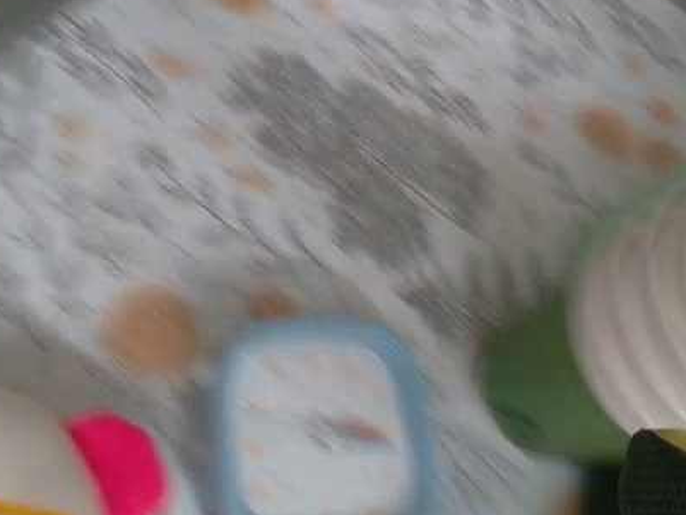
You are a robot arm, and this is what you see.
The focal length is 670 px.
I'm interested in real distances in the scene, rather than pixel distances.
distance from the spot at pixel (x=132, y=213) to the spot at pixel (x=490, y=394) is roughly 0.182 meters
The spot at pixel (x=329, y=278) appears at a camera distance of 0.325 meters.
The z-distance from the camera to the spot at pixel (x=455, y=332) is 0.337 meters.
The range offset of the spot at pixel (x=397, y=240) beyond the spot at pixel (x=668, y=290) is 0.143 meters.
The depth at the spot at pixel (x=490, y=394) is 0.307 meters.
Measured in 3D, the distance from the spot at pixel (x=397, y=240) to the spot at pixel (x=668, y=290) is 0.159 meters.
